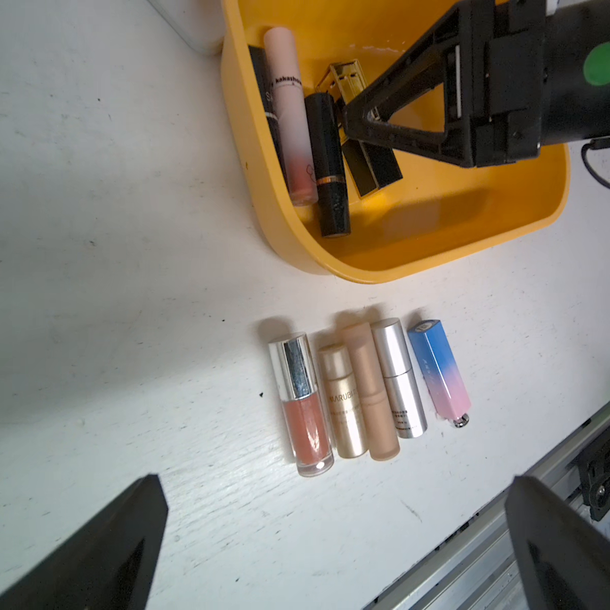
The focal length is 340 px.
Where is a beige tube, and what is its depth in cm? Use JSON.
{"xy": [378, 420], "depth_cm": 21.8}
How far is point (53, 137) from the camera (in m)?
0.156
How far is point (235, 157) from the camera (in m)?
0.198
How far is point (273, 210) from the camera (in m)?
0.155
